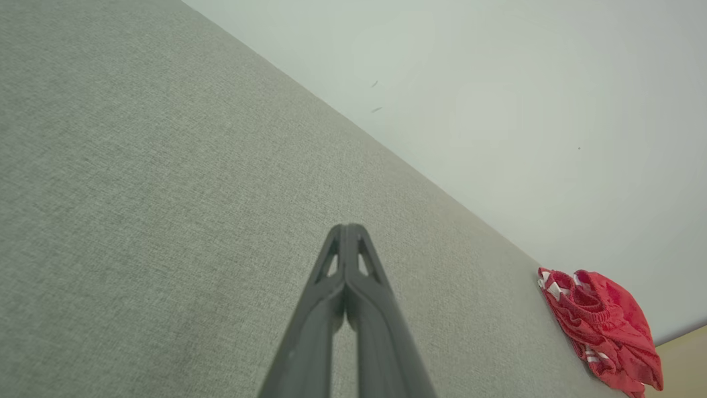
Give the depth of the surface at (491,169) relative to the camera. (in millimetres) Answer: roughly 684 millimeters
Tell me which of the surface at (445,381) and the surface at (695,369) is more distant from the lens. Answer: the surface at (695,369)
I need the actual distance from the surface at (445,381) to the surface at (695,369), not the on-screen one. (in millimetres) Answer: roughly 1193 millimeters
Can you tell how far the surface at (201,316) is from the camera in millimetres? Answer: roughly 165 millimeters
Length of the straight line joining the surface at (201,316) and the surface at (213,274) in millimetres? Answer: roughly 26 millimeters
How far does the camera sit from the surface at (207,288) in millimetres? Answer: roughly 176 millimeters
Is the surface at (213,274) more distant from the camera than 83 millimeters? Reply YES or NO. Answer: YES
